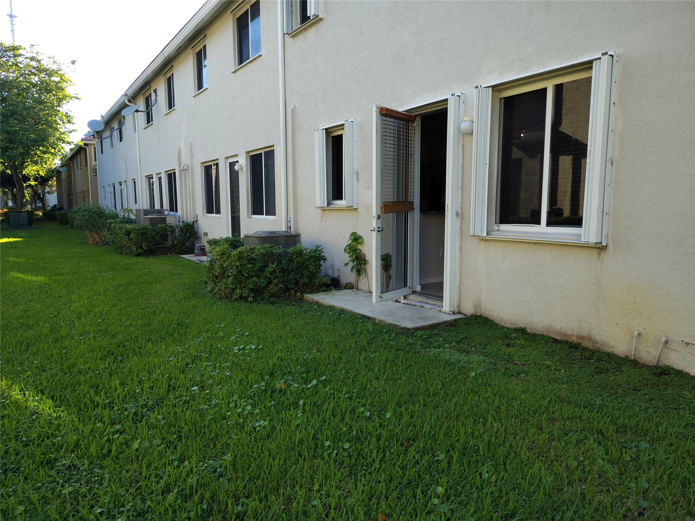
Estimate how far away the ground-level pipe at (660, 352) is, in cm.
399.3
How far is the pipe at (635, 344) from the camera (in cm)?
413.4
